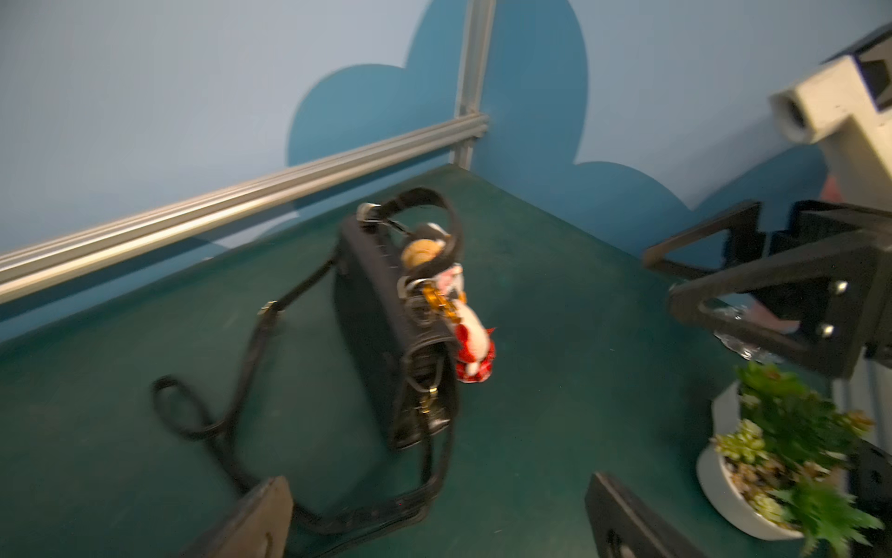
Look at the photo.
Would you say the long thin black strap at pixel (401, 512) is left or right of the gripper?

left

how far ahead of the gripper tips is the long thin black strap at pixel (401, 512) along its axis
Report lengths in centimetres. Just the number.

8.6

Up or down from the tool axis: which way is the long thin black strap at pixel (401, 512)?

down

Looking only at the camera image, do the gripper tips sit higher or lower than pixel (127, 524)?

higher

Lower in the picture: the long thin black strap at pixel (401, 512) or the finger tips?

the long thin black strap at pixel (401, 512)

